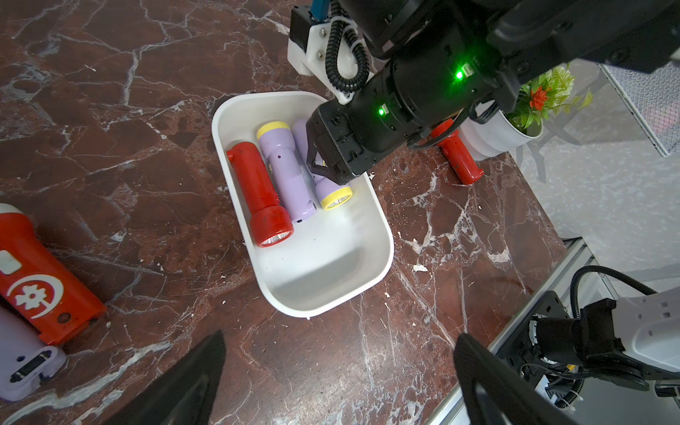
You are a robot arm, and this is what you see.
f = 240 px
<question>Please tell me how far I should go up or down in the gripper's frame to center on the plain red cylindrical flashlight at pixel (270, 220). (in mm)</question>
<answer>Down 40 millimetres</answer>
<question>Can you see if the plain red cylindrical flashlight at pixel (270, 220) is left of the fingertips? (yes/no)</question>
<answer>Yes</answer>
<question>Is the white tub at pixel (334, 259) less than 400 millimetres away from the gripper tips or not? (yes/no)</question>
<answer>Yes</answer>
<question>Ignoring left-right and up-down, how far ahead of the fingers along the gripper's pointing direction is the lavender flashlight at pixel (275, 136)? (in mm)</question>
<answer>245 millimetres</answer>
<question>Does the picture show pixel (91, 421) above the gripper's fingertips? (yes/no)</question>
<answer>No</answer>
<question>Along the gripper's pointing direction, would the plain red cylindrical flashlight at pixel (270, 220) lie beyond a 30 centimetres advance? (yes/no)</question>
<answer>No</answer>
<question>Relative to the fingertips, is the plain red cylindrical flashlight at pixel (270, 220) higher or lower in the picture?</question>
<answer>Higher</answer>
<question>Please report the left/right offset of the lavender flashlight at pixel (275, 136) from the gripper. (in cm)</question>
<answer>Left 7.9 centimetres</answer>
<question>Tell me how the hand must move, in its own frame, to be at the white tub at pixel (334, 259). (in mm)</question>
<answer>Left 6 millimetres; down 113 millimetres; forward 200 millimetres</answer>
